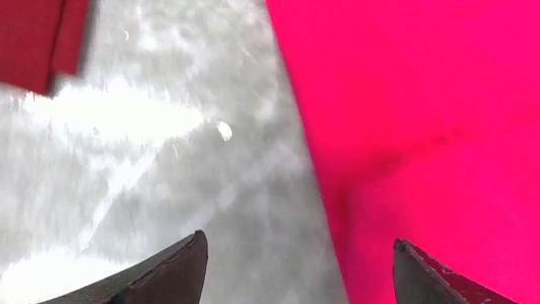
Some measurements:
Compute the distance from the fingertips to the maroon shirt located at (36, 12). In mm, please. 169 mm.
